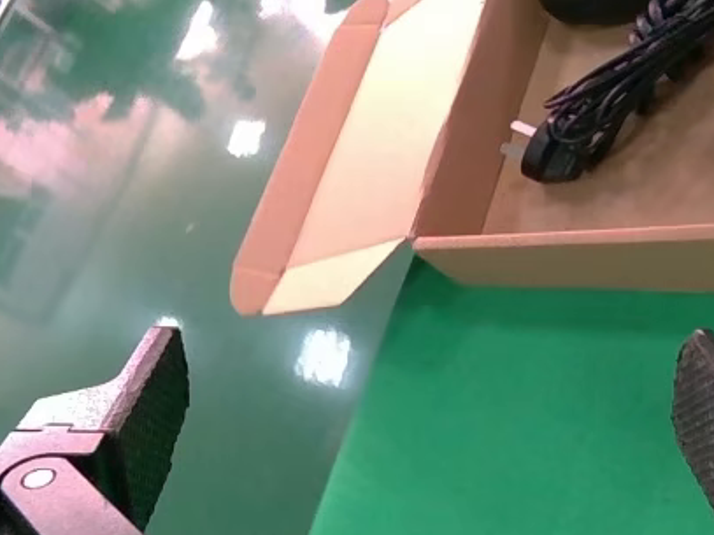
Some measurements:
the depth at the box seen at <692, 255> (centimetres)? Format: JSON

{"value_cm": 32.1}

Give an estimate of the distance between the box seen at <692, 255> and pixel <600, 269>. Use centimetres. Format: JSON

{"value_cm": 5.1}

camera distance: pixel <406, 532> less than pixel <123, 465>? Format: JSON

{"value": false}

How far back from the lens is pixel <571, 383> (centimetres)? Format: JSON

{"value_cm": 38.1}

